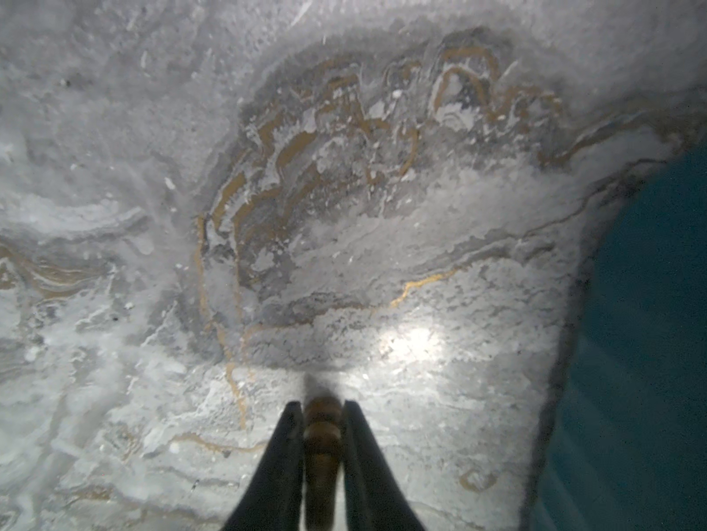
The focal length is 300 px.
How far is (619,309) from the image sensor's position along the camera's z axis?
0.088 meters

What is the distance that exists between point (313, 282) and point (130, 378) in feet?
0.258

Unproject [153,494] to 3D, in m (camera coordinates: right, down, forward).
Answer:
(-0.086, 0.091, 0.123)

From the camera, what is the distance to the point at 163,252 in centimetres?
9.3

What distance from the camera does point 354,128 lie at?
0.282 feet

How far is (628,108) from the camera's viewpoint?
0.296 feet

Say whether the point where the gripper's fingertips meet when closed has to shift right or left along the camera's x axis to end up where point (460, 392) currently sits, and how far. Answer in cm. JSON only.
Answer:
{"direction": "right", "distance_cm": 4.8}

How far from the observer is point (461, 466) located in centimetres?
12.7

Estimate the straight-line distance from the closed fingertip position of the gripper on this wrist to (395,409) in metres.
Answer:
0.032

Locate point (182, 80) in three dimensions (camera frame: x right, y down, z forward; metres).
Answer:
(-0.049, -0.050, 0.078)

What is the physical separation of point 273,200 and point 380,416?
85 millimetres

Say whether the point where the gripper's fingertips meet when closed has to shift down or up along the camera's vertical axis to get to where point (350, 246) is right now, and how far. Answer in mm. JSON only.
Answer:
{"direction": "up", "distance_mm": 52}

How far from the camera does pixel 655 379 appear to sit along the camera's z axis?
0.252 ft

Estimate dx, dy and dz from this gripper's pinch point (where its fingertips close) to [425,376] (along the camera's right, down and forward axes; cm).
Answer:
(3.5, -0.8, 1.6)

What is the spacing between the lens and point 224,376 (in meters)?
0.108

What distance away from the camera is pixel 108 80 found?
77mm

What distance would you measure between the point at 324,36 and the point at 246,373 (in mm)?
106

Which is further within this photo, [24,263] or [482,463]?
[482,463]

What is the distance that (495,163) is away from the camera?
0.302 ft

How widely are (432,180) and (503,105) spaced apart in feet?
0.088

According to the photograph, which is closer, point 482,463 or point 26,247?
point 26,247

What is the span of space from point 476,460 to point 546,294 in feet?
0.222

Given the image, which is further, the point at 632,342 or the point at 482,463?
the point at 482,463

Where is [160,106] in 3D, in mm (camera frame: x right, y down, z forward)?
(-57, -44, 80)

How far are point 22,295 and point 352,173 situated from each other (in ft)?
0.399
